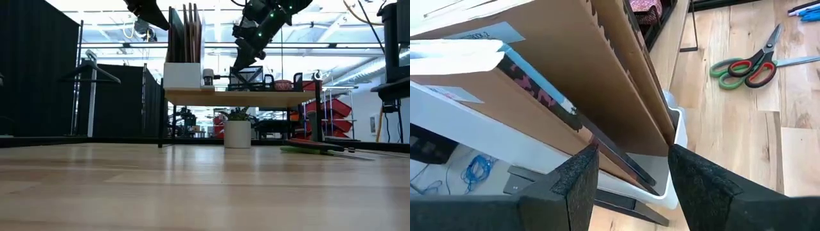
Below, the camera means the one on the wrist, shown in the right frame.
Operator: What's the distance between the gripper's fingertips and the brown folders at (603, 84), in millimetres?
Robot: 47
